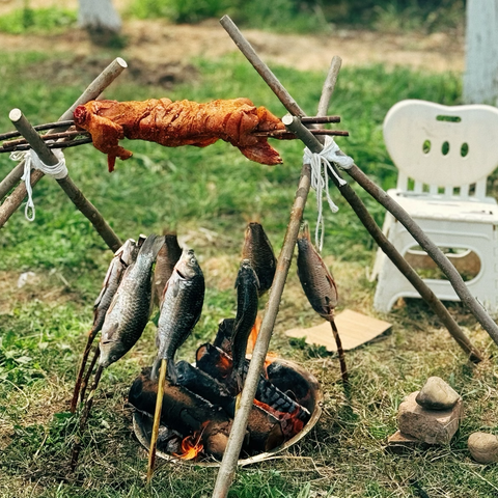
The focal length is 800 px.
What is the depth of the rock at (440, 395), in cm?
404.3
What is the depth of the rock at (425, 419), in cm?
404.7
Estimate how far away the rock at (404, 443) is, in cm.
410.2
